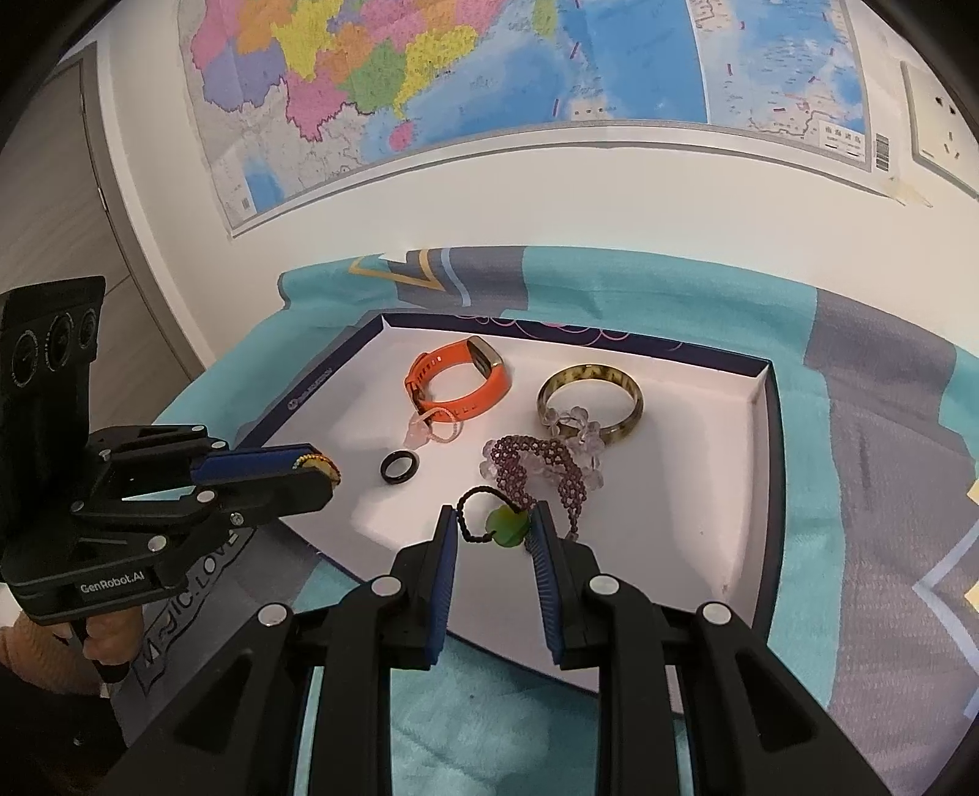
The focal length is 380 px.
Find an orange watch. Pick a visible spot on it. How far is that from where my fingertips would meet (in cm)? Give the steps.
Where the fingertips would meet: at (494, 527), depth ~ 12.9 cm
Orange watch: at (474, 349), depth ~ 24.6 cm
Forward = object depth - fingertip depth = 24.6 - 12.9 = 11.7 cm
Right of the fingertips ~ -1.2 cm
Down from the fingertips ~ -8.6 cm
Straight-line distance = sqrt(forward**2 + right**2 + down**2) = sqrt(11.7**2 + (-1.2)**2 + (-8.6)**2) = 14.6 cm
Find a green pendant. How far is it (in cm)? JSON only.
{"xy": [508, 526], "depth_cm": 12.2}
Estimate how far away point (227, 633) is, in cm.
14.8
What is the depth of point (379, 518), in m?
0.189
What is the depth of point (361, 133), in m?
0.295
